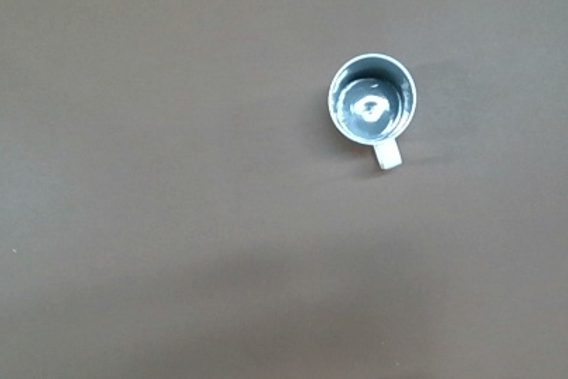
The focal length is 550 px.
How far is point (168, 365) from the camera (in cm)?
67.5
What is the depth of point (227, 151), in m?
0.626
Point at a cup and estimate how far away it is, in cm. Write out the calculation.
Location: (371, 90)
Endpoints: (361, 142), (383, 55)
Apparent span = √((383 − 361)² + (142 − 55)²) = 90 px
True span ≈ 8.6 cm
Depth = focal length × true span / apparent span = 550 × 8.6 / 90 = 52.6 cm
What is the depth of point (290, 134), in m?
0.617
